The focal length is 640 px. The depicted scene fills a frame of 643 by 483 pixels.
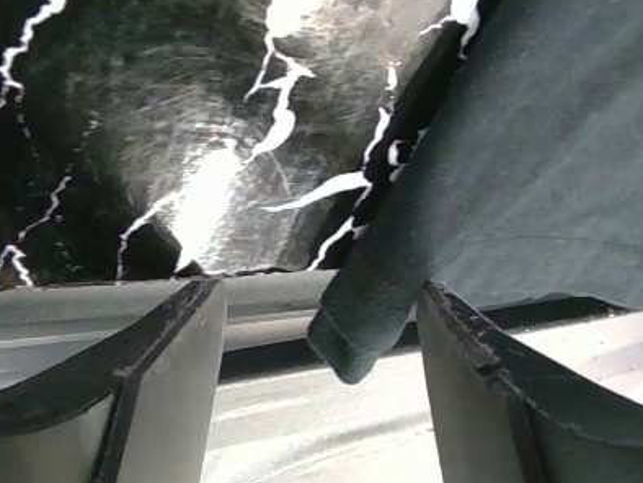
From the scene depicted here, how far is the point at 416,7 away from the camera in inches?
4.03

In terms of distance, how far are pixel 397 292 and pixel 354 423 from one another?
0.339ft

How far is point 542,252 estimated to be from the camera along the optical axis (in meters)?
0.182

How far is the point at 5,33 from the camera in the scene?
0.077 m

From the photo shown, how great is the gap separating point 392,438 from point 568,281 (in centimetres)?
10.4

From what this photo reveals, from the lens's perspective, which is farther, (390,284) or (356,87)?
(390,284)

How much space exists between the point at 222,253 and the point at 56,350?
0.041 meters

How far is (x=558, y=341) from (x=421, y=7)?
20.8 centimetres

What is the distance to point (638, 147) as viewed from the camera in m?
0.161

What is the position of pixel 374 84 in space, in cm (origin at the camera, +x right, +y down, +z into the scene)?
(0.9, -2.8, 11.2)

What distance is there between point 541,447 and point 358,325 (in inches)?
3.37

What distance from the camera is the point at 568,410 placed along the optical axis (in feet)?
0.239

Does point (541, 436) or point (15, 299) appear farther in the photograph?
point (15, 299)

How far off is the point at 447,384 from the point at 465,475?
19 mm

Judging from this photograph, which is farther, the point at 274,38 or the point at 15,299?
the point at 15,299

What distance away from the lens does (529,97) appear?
0.122 meters

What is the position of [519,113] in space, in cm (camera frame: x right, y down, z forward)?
(3.9, -2.5, 12.4)

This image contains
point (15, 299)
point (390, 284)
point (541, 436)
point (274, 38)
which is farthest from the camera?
point (390, 284)

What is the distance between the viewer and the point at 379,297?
146 mm

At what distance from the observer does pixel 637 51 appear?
0.128 m

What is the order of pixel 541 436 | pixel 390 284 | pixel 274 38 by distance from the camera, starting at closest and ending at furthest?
1. pixel 541 436
2. pixel 274 38
3. pixel 390 284

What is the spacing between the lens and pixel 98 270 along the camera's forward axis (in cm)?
11.7

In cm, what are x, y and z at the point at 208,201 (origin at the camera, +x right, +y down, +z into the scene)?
(-2.1, -0.7, 11.6)
